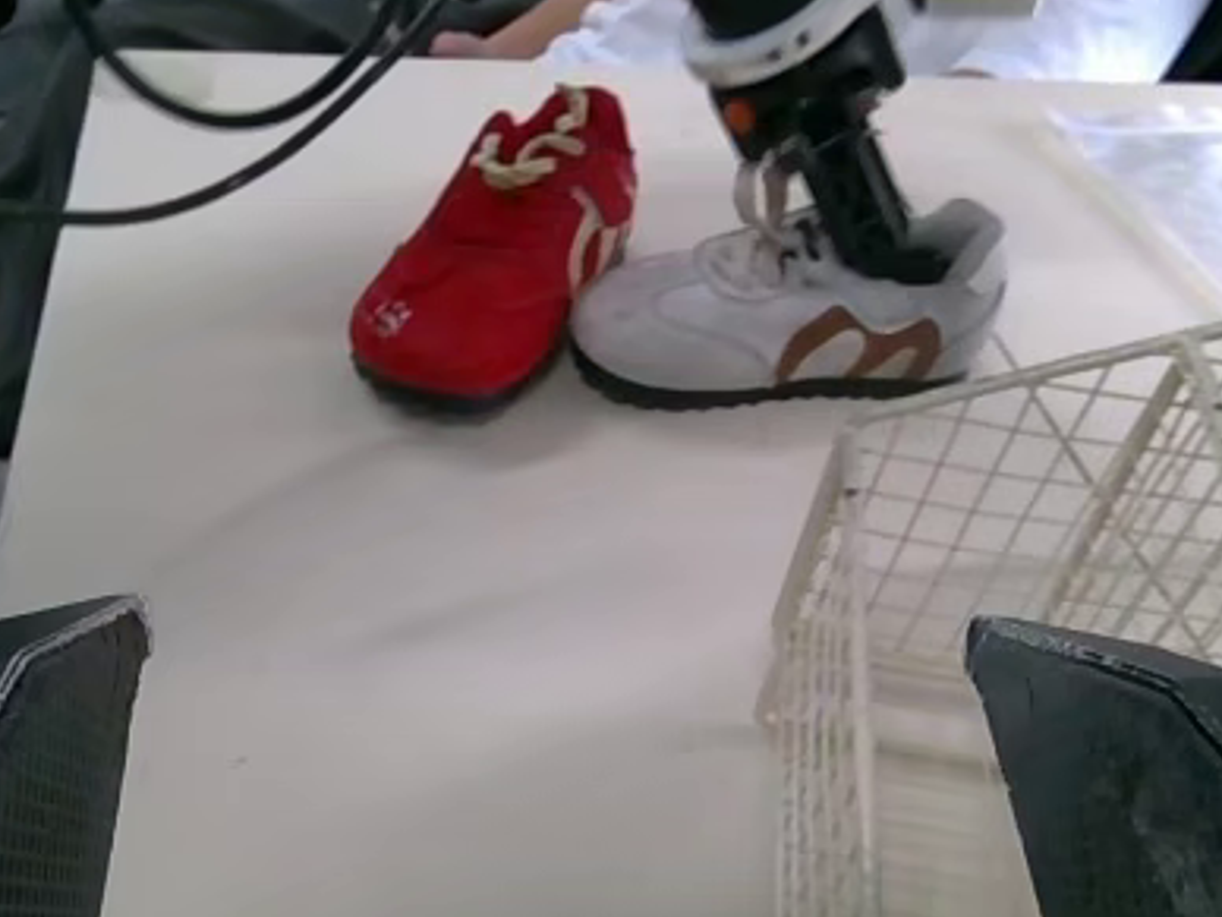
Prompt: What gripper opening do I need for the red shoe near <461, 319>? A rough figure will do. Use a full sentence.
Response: The real width of the red shoe near <461, 319> is roughly 60 millimetres.

